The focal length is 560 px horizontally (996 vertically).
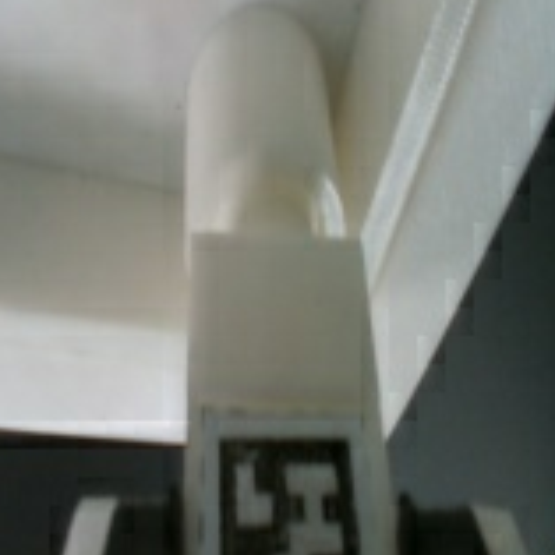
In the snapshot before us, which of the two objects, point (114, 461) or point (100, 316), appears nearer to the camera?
point (100, 316)

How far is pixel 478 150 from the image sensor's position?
0.361 ft

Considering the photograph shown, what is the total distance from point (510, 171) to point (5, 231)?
106 millimetres

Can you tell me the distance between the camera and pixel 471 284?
0.176 meters

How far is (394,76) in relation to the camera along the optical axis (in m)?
0.108

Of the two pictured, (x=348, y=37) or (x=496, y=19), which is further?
(x=348, y=37)

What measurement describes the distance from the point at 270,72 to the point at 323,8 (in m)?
0.018

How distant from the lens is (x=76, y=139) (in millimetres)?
127

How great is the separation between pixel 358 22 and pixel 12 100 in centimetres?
7.7

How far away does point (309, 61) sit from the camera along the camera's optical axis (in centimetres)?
11.8

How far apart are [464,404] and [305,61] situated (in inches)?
4.72

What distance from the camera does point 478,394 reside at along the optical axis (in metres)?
0.204

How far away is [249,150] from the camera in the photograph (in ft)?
0.340

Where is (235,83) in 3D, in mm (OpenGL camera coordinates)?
(-8, 22, -111)

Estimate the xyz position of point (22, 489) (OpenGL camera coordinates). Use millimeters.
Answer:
(-91, -43, -199)

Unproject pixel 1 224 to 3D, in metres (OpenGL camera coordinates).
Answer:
(-0.060, 0.006, -0.119)

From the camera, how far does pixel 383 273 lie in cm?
12.5

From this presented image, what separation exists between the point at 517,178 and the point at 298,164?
0.045 meters

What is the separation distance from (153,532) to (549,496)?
221mm

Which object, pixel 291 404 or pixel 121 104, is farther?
pixel 121 104

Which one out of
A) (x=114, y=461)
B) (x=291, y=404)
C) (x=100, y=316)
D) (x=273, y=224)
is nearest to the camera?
(x=291, y=404)

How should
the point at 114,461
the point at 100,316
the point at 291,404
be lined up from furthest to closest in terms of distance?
1. the point at 114,461
2. the point at 100,316
3. the point at 291,404

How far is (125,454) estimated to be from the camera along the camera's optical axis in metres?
0.196
